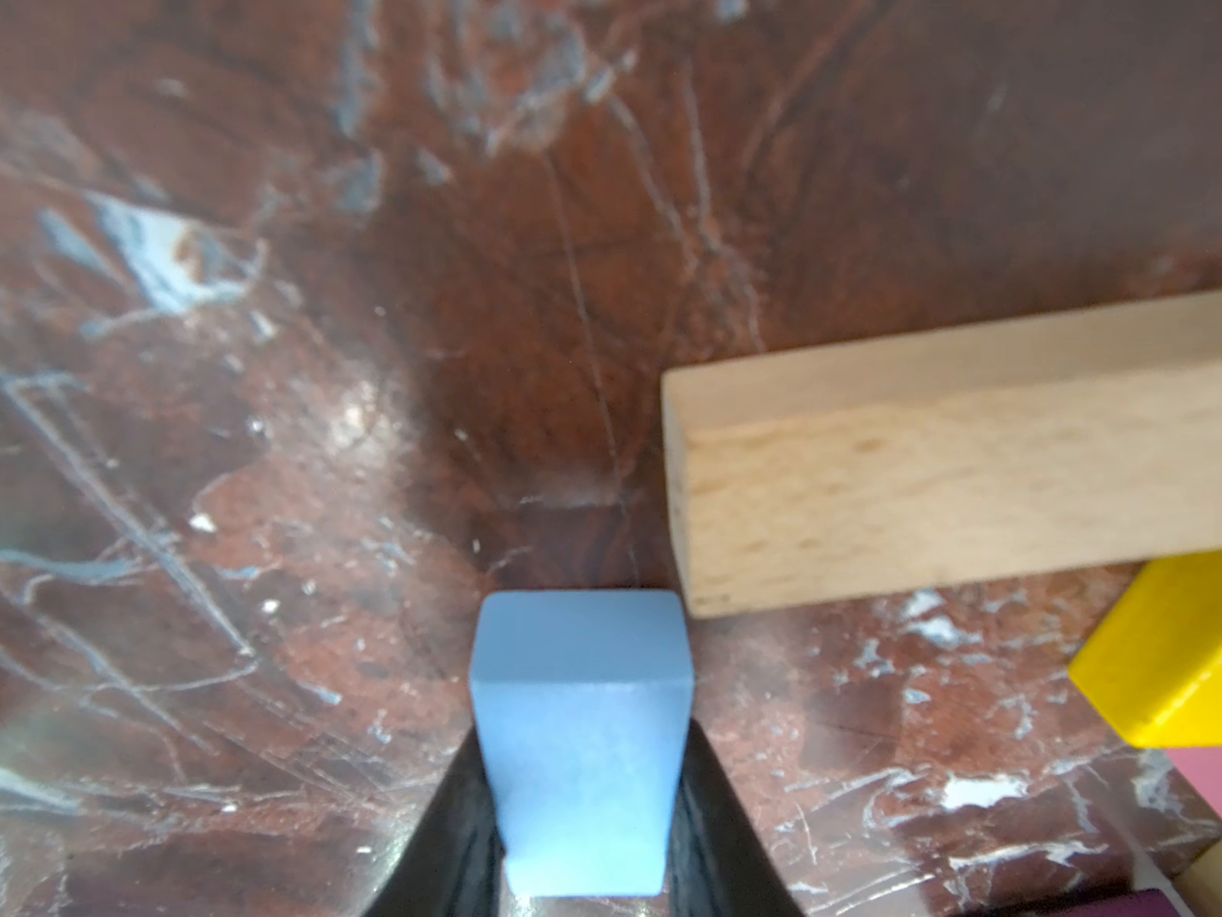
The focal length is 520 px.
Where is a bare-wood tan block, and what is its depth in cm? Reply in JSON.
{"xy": [967, 474], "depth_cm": 5.1}
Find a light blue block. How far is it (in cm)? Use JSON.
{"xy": [582, 698], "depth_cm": 6.7}
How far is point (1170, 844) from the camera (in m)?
0.139
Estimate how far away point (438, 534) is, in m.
0.071
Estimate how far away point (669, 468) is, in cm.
6.3
